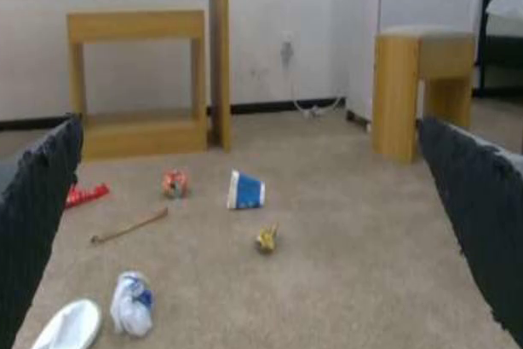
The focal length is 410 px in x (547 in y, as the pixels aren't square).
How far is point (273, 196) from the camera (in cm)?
141.1
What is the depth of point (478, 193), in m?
0.10
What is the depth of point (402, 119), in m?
1.68
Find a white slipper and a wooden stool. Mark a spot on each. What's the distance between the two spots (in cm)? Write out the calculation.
White slipper: pixel (72, 328), depth ≈ 79.0 cm
Wooden stool: pixel (433, 55), depth ≈ 162.7 cm
Offset in the image plane ≈ 125.2 cm
Depth offset = 162.7 - 79.0 = 83.7 cm
Distance = √(offset in the image plane² + depth offset²) = √(125.2² + 83.7²) = 150.6 cm
